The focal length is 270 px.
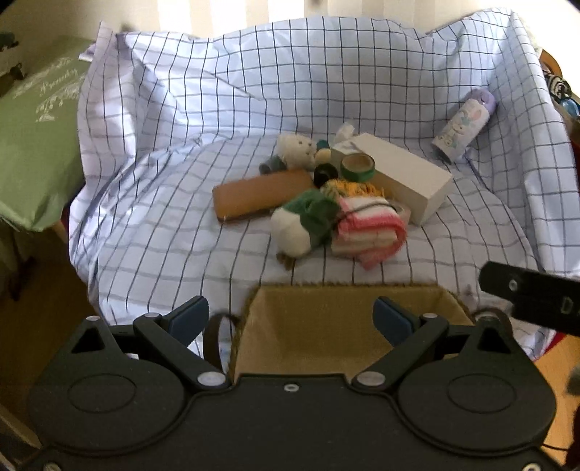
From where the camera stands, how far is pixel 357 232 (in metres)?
0.27

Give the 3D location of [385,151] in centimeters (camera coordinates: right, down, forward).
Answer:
(14.7, -13.4, 39.8)

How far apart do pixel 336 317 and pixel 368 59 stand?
49.0 centimetres

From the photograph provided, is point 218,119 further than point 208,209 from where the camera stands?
Yes

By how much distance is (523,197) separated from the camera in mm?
325

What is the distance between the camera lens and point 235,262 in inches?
12.11

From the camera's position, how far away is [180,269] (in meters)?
0.31

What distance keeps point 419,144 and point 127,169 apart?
1.904ft

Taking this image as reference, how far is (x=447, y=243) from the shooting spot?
0.31m

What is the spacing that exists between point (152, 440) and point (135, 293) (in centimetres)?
30.5

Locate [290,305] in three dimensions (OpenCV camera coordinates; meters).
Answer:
(-0.002, 0.074, 0.283)

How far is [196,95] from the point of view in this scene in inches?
18.79

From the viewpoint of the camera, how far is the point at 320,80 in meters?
0.49

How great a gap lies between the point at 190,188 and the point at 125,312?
0.22 meters

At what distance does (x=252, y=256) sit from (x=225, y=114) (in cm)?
36.3

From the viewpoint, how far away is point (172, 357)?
0.213 ft

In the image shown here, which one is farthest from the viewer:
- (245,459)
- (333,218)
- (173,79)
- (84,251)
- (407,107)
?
(407,107)

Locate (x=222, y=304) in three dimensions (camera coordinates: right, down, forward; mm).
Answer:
(-76, 74, 281)

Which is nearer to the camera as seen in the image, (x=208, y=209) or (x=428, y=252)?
(x=428, y=252)

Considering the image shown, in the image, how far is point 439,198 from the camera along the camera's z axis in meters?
0.35

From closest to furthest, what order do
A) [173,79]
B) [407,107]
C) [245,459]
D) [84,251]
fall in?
1. [245,459]
2. [84,251]
3. [173,79]
4. [407,107]

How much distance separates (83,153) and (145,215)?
0.14 meters

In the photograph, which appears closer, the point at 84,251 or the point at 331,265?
the point at 331,265
